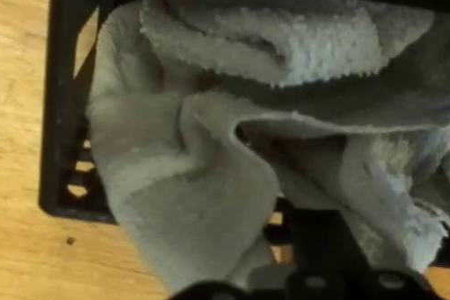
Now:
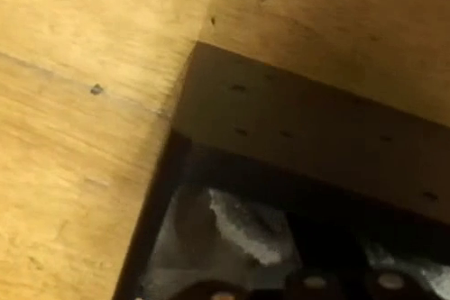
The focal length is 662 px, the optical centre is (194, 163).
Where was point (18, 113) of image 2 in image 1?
out of view
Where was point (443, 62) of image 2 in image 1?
out of view
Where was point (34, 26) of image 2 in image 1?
out of view
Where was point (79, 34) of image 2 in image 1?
out of view
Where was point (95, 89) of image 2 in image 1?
out of view
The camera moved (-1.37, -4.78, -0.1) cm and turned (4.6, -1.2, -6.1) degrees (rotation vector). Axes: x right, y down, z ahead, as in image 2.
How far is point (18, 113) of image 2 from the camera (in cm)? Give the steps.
In image 1: out of view, so can't triangulate
Estimated depth: about 28.7 cm
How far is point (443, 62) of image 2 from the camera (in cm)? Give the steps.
In image 1: out of view, so can't triangulate
Estimated depth: about 27.1 cm
